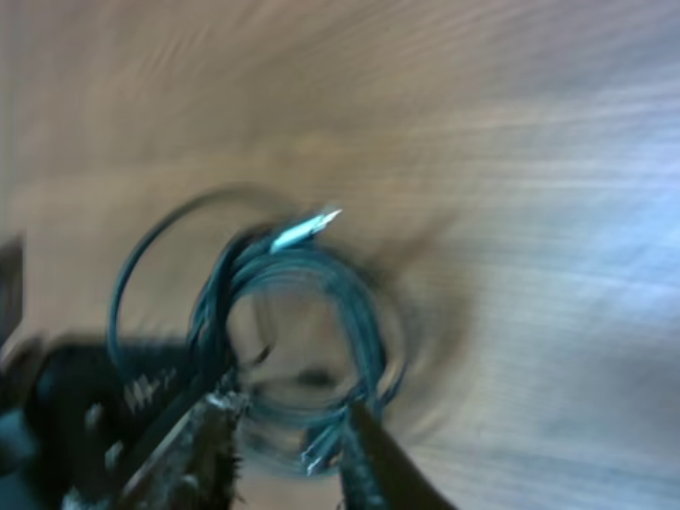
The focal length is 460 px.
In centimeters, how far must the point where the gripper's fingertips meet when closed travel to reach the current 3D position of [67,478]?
14.9

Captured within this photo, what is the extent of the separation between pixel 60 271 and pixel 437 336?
0.582 meters

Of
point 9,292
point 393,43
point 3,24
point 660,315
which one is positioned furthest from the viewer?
point 3,24

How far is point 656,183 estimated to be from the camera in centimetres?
21.3

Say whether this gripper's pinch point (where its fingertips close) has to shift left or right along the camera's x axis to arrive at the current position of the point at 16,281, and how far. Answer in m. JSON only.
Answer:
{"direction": "left", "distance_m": 0.133}

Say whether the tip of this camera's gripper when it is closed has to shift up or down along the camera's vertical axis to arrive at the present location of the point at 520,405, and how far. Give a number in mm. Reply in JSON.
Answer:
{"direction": "down", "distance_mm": 43}

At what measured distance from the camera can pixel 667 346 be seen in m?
0.210

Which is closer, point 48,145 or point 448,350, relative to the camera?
point 448,350

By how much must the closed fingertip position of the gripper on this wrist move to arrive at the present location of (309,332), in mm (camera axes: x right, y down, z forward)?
(-13, 21, 238)

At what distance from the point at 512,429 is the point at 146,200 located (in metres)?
0.406

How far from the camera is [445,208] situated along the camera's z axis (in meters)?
0.272

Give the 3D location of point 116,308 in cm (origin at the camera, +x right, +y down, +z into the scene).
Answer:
(-26.2, 6.2, 51.7)

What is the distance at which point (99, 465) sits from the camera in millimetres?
188

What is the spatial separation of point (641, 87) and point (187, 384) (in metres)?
0.248

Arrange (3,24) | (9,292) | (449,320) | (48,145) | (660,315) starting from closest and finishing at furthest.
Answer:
(9,292) < (660,315) < (449,320) < (48,145) < (3,24)

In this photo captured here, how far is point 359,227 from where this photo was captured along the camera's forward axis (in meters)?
0.308

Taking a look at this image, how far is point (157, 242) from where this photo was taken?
1.519 ft

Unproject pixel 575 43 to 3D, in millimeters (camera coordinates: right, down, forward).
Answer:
(114, -103, 233)

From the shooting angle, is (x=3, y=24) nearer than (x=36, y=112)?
No

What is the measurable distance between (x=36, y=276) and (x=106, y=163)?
0.950ft

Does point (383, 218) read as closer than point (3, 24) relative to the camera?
Yes

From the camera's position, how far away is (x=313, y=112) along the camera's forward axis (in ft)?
1.096

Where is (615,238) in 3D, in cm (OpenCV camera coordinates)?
(12.5, -0.7, 22.2)

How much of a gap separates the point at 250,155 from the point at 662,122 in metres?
0.271

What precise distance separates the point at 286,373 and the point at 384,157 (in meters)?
0.172

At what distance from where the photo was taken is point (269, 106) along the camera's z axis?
36.3 centimetres

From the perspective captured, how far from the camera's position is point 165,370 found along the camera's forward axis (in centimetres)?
20.5
